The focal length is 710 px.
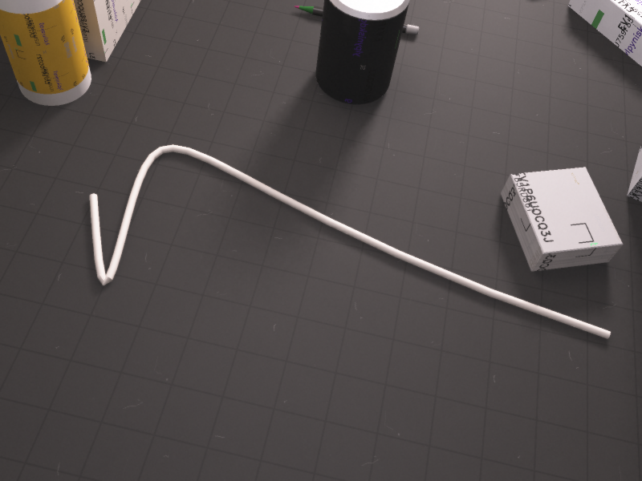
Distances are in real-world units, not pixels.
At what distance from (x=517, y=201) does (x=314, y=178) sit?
178 mm

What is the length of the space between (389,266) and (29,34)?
1.159 feet

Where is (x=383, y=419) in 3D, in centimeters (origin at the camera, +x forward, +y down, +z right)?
(52.3, 13.1, 4.6)

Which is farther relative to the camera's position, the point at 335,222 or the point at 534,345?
the point at 335,222

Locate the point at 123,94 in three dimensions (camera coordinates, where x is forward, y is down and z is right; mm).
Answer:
(672, -137, -186)

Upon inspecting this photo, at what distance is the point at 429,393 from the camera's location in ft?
1.76

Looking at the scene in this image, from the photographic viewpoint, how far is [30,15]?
0.57 metres

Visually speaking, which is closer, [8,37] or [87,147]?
[8,37]

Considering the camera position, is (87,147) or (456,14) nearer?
(87,147)

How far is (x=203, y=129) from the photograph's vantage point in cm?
65.8

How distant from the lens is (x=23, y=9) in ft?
1.86

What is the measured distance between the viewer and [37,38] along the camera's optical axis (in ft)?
1.94

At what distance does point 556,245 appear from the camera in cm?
58.7

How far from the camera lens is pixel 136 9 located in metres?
0.74

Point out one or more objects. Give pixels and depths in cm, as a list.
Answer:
- box [559,219]: 60.2 cm

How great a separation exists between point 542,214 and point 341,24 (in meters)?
0.24

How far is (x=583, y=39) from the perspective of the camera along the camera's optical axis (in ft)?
2.56
